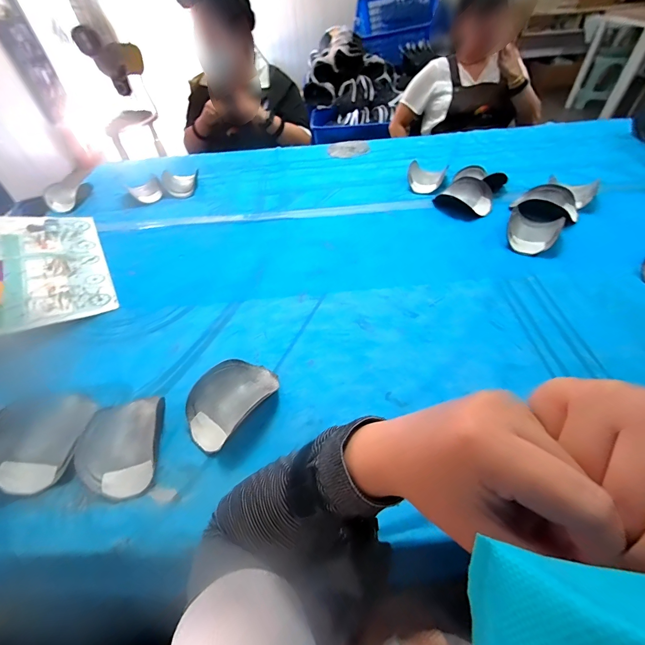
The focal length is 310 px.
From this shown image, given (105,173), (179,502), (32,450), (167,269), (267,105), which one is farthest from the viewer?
(267,105)

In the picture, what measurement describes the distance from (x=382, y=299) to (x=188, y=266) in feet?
1.406

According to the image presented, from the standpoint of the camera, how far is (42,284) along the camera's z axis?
655 millimetres

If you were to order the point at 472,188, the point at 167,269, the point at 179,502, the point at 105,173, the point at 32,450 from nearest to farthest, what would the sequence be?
the point at 179,502, the point at 32,450, the point at 167,269, the point at 472,188, the point at 105,173

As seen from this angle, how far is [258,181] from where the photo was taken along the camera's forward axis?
98.7 centimetres

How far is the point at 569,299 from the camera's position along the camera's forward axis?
1.910 feet

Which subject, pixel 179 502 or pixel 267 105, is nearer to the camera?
pixel 179 502

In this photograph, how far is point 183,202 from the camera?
35.84 inches

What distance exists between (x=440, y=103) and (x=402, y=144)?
0.495m

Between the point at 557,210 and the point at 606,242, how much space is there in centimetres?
12.2

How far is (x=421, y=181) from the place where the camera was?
876 mm

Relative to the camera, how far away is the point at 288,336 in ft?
1.797

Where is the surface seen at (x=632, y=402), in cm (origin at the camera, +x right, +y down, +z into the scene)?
(13.2, 3.4, 13.4)

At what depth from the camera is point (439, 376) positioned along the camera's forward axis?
488 millimetres

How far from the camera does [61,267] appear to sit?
70.4 centimetres

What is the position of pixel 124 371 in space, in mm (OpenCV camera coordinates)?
(-336, 83, 532)

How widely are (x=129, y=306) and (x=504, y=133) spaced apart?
4.290 feet

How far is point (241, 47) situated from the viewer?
1150 mm

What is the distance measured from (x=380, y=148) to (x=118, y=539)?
1.206 meters

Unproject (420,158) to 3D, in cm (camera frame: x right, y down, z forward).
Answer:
(31.2, -52.2, 99.7)

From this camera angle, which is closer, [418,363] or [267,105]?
[418,363]

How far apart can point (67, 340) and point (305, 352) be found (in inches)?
17.37

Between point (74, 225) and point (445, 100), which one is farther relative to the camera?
point (445, 100)
